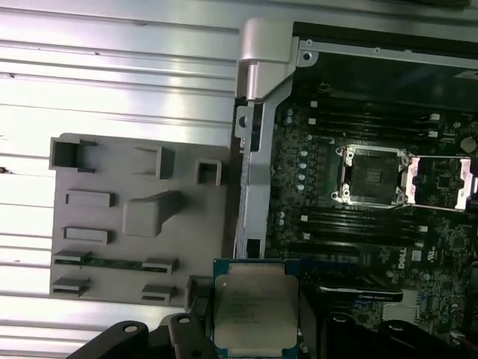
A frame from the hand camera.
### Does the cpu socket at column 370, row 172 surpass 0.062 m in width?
Yes.

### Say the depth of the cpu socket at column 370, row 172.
0.368 m.

